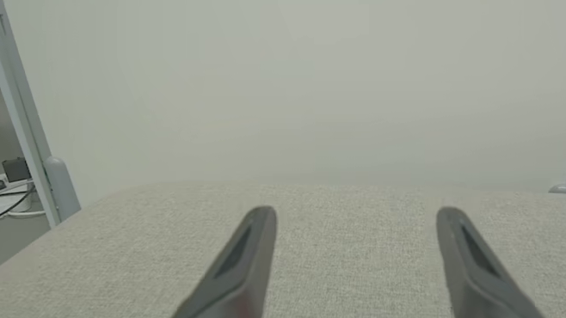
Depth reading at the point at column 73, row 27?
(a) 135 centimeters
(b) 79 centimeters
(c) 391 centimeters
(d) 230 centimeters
(b)
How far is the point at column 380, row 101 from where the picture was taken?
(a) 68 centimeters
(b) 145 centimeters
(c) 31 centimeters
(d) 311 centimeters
(a)
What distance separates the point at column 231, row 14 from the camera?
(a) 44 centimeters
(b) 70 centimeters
(b)
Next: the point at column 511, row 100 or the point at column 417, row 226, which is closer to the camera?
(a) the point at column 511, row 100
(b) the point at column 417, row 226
(b)
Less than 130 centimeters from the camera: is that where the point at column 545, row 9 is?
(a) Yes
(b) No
(a)
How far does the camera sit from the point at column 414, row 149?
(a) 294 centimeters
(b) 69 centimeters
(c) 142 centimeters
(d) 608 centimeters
(b)
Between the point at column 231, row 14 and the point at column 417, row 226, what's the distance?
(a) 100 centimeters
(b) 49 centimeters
(b)
